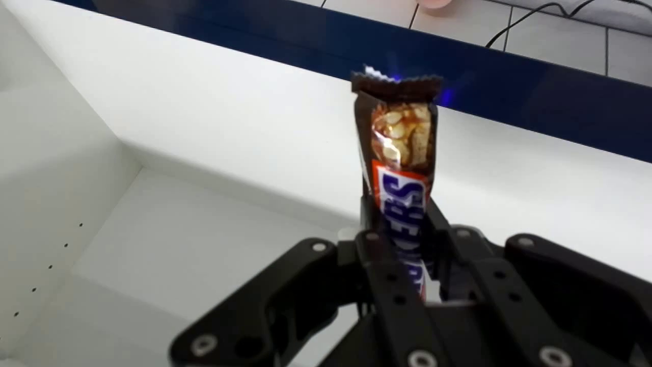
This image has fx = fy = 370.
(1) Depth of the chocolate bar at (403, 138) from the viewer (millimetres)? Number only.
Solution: 144
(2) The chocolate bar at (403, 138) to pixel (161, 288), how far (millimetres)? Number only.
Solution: 497
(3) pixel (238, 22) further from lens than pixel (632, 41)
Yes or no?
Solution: No.
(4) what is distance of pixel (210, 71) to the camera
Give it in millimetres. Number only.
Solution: 339
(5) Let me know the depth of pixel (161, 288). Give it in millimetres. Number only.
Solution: 530
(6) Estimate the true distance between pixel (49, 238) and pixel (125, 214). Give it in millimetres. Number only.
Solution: 112
